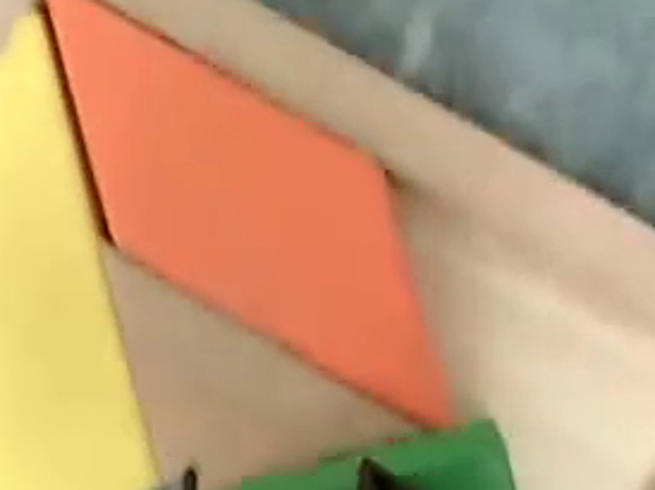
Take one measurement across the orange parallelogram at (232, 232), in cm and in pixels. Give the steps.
Real size ≈ 2.6 cm
Endpoints: (195, 295), (302, 117)
Size in the image = √((302 - 195)² + (295 - 117)²) = 208 px
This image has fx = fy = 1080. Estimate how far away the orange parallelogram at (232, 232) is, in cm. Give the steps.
Depth = focal length · real size / size in the image = 1080 · 2.6 / 208 = 13.5 cm
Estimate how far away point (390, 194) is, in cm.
13.6
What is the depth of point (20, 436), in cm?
14.0
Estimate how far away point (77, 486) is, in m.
0.139
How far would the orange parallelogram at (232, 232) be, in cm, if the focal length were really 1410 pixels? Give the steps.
Depth = focal length · real size / size in the image = 1410 · 2.6 / 208 = 17.6 cm
